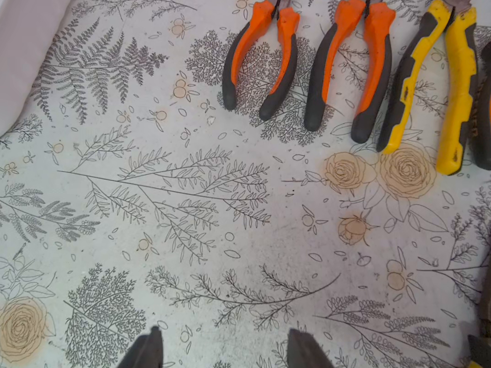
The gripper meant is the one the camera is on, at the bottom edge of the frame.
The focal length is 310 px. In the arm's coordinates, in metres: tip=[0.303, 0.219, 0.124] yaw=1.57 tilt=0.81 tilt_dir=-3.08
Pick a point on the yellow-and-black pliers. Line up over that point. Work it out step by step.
Yellow-and-black pliers: pixel (451, 16)
Where the gripper would land: (231, 325)
Error right in the image ≈ 0.169 m
Error up in the image ≈ 0.205 m
Image right, in the arm's axes = (cos(yaw), sin(yaw)) = (cos(1.57), sin(1.57)) = (0.001, 1.000)
Image up, in the arm's axes = (-sin(yaw), cos(yaw)) = (-1.000, 0.001)
Move = error right × image right + error up × image up = 0.169 × (0.001, 1.000) + 0.205 × (-1.000, 0.001) = (-0.205, 0.169) m
Goal = tip + move = (0.303, 0.219) + (-0.205, 0.169) = (0.098, 0.388) m
Distance to move = √((-0.205)² + 0.169²) = 0.266 m
Lined up to begin with (within 0.02 m)? 0.266 ≥ 0.02, so no
